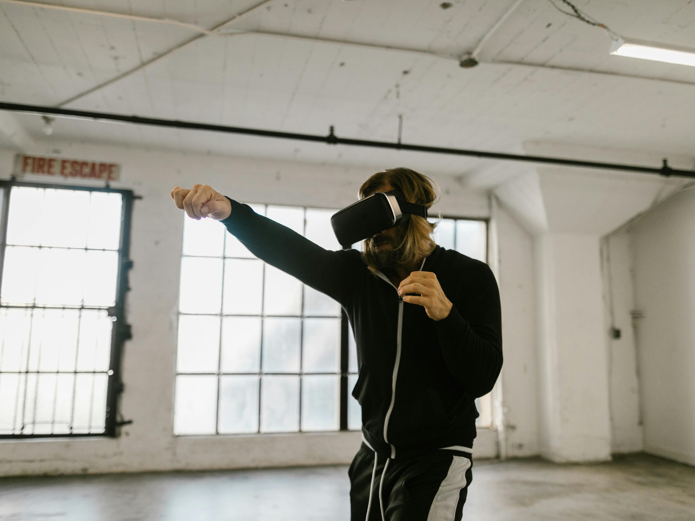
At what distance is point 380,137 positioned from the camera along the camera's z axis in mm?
4315

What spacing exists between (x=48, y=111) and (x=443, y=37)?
2.71 metres

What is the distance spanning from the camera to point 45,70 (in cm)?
321

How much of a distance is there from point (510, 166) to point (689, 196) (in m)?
2.05

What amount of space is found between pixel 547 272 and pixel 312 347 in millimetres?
2620

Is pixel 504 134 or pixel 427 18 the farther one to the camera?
pixel 504 134

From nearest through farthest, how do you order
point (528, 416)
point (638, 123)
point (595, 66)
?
point (595, 66) < point (638, 123) < point (528, 416)

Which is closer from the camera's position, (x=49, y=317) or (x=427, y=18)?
(x=427, y=18)

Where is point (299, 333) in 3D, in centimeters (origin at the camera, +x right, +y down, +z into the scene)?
(-49, 74, 487)

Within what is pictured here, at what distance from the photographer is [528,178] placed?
4.79 meters

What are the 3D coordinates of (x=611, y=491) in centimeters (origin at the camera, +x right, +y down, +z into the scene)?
(219, 192, 402)

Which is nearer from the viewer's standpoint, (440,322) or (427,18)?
(440,322)

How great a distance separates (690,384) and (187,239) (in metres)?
5.33

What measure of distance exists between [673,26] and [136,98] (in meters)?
3.52

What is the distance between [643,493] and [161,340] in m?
4.35

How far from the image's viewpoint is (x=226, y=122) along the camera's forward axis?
404cm

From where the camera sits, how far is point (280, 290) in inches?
191

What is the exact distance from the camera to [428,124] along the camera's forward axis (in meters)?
4.01

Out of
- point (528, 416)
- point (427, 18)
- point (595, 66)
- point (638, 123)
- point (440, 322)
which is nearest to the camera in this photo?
point (440, 322)

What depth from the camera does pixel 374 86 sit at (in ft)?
11.1

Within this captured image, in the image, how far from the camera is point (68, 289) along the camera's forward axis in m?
4.32

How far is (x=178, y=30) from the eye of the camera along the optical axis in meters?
2.75

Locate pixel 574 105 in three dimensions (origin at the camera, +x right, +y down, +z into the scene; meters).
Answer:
(1.72, -1.17, 3.65)
